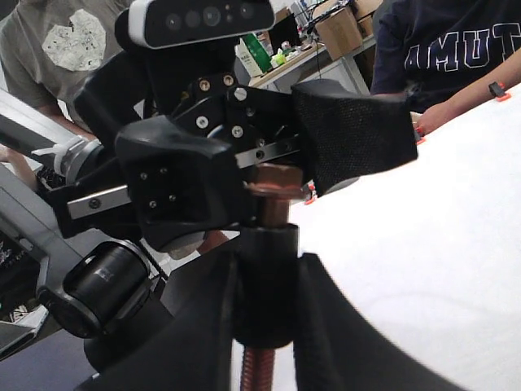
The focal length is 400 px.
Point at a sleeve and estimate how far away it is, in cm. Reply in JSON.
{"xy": [389, 79], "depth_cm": 107.8}
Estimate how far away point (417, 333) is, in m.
0.340
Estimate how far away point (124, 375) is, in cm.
6.3
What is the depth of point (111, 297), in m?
0.429
